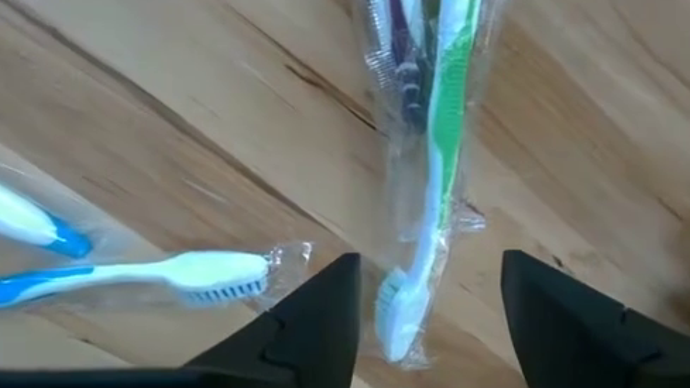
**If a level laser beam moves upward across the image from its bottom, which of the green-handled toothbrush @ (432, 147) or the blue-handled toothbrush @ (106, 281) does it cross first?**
The blue-handled toothbrush

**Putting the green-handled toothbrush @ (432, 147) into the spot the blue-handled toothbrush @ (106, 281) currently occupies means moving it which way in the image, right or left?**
Left

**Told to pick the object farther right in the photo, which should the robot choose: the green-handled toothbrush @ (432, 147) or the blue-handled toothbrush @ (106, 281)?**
The green-handled toothbrush

